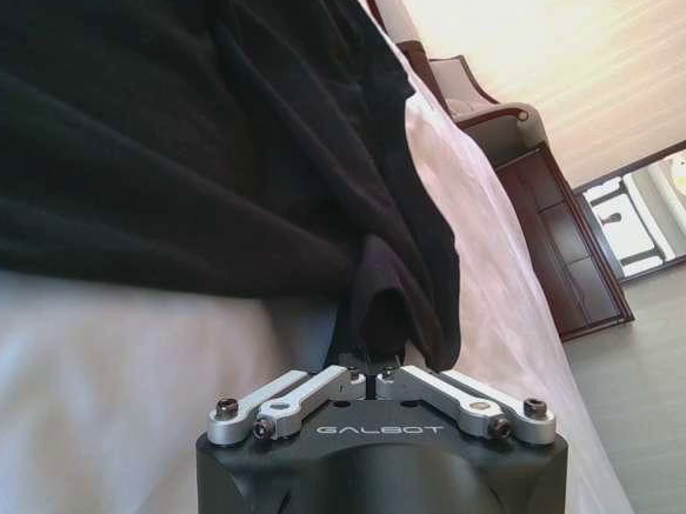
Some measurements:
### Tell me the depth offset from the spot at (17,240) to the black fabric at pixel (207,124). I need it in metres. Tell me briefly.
0.09 meters more distance.

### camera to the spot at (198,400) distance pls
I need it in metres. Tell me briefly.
Roughly 0.15 meters from the viewpoint.

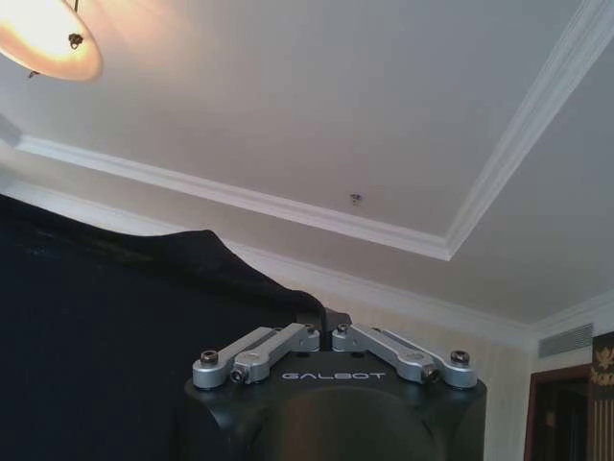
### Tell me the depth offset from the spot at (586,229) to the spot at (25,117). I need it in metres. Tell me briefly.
1.21 meters more distance.

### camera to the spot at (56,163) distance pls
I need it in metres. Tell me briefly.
Roughly 3.46 meters from the viewpoint.

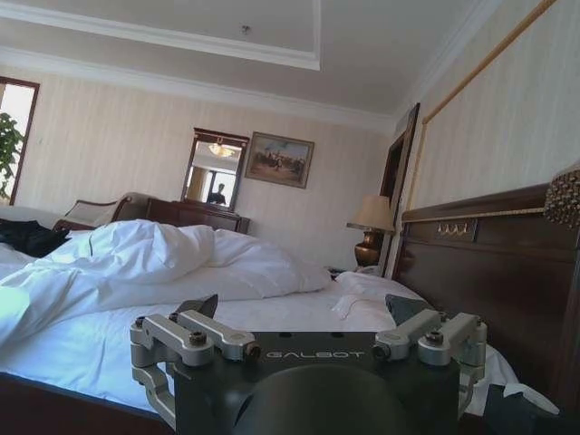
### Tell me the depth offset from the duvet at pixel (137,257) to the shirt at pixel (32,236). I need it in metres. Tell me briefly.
0.30 meters more distance.

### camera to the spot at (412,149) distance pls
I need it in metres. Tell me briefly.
Roughly 3.19 meters from the viewpoint.

